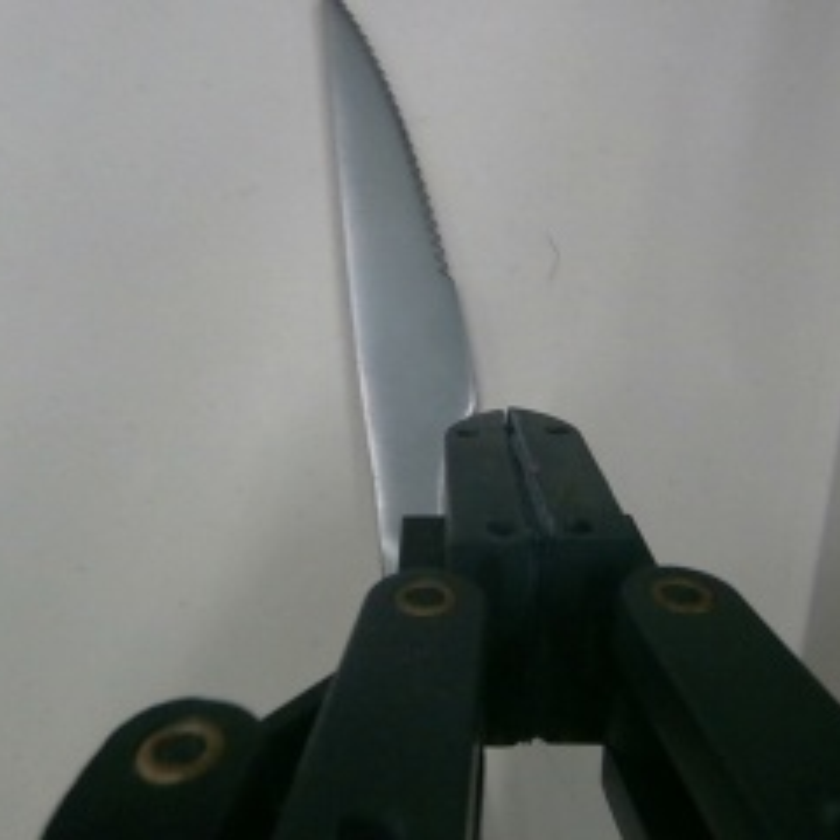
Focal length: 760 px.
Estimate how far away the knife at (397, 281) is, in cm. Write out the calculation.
Physical span ≈ 1.9 cm
Edges: (350, 287), (444, 276)
Apparent span = √((444 − 350)² + (287 − 276)²) = 95 px
Depth = focal length × physical span ÷ apparent span = 760 × 1.9 ÷ 95 = 15.2 cm
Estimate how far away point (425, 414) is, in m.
0.14
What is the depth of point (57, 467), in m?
0.14
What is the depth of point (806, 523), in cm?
14.5
